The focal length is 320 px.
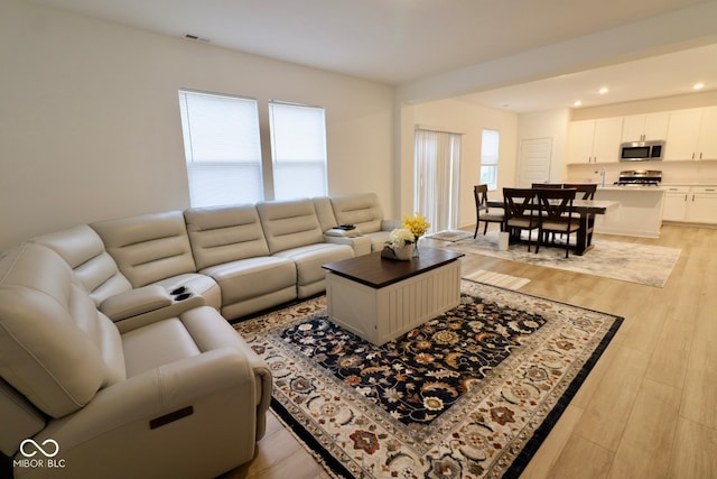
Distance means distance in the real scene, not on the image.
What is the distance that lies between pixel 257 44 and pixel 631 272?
16.6 feet

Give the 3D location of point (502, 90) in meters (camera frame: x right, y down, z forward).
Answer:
(2.51, -2.60, 5.67)

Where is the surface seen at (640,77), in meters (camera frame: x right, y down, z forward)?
(4.39, -2.51, 5.07)

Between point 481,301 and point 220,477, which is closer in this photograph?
point 220,477

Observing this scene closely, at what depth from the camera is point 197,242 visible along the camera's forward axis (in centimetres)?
308

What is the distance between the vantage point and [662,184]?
22.4 feet

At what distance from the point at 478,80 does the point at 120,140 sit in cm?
416

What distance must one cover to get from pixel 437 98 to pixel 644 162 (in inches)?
214

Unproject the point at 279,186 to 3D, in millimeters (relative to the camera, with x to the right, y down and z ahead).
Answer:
(-1005, -670, 4137)

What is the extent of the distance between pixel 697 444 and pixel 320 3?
3.62 meters

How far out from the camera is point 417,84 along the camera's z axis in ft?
16.5

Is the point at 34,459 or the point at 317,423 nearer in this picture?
the point at 34,459

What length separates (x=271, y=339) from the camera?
103 inches

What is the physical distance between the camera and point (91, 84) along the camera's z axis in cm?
278

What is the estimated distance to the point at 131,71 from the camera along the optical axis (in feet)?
9.74

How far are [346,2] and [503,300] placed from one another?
9.90ft

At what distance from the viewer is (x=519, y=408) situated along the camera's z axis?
1806 millimetres

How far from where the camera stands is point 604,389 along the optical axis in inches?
76.7

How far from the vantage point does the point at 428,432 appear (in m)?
1.66

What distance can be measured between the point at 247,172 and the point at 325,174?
1.14 meters

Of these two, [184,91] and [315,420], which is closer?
[315,420]

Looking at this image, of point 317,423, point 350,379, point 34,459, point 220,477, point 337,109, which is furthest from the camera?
point 337,109

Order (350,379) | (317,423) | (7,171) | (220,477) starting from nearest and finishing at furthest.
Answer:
(220,477), (317,423), (350,379), (7,171)
